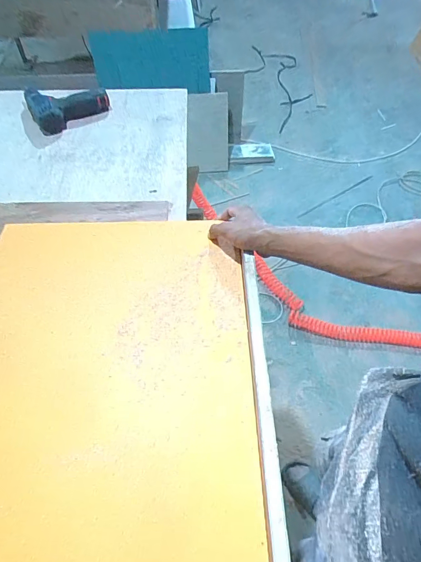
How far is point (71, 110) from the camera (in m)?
0.88
